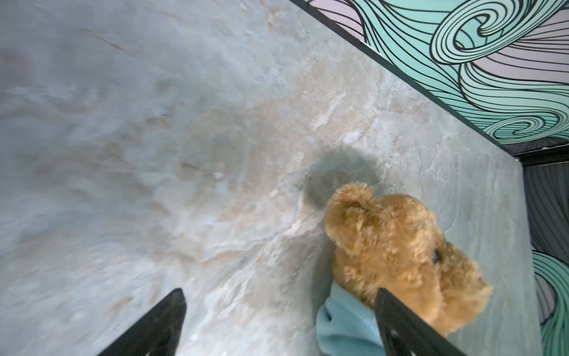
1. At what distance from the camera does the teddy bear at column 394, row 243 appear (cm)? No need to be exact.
16cm
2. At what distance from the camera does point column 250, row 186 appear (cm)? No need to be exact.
19cm
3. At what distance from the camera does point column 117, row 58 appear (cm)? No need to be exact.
15cm
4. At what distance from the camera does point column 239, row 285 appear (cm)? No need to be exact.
17cm
